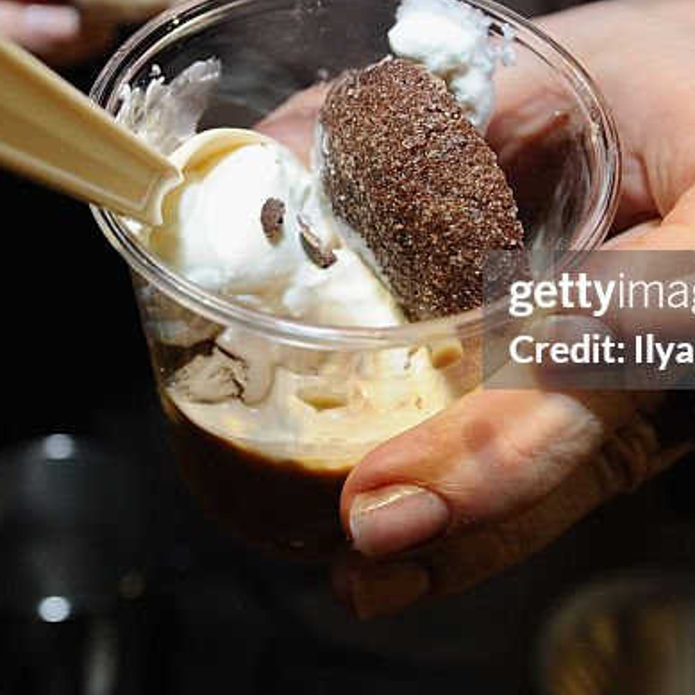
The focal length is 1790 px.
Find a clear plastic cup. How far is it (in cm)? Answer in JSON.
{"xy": [338, 363], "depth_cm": 25.3}
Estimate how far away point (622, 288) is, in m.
0.247
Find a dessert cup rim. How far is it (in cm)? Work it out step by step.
Position in the image: (351, 333)
Opposite edges: (90, 208), (620, 165)
Apparent span = √((620 − 90)² + (208 − 165)²) = 532 px
Physical span ≈ 7.6 cm
Depth = focal length × physical span ÷ apparent span = 1790 × 7.6 ÷ 532 = 25.6 cm
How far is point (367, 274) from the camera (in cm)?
27.6
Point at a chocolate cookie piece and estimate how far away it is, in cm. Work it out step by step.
Position in the image: (415, 184)
Opposite edges: (363, 66), (470, 308)
Apparent span = √((470 − 363)² + (308 − 66)²) = 265 px
Physical span ≈ 3.9 cm
Depth = focal length × physical span ÷ apparent span = 1790 × 3.9 ÷ 265 = 26.3 cm
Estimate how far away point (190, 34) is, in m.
0.286
